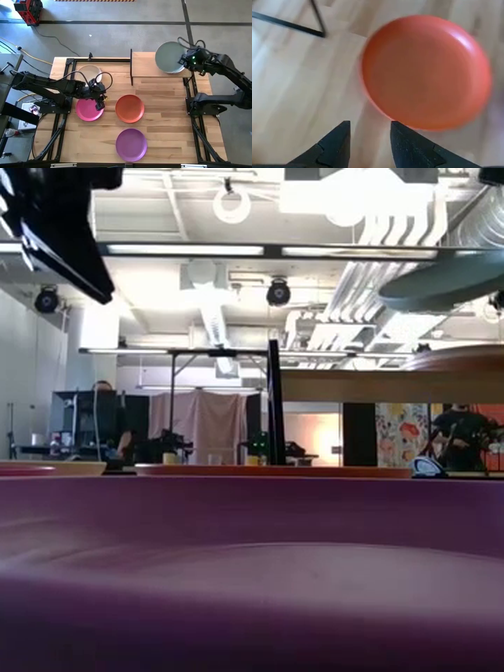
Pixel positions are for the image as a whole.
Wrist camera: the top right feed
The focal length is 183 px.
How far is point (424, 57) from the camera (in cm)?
31.4
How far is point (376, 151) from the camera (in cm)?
27.3
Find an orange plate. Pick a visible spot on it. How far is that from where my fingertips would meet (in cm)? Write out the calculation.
Where the fingertips would meet: at (372, 129), depth ≈ 11.0 cm
Orange plate: at (426, 71), depth ≈ 30.5 cm
Forward = object depth − fingertip depth = 30.5 − 11.0 = 19.5 cm
Right of the fingertips ≈ 10.8 cm
Down from the fingertips ≈ -6.4 cm
Total distance = √(forward² + right² + down²) = √(19.5² + 10.8² + (-6.4)²) = 23.2 cm
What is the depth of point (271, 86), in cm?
31.5
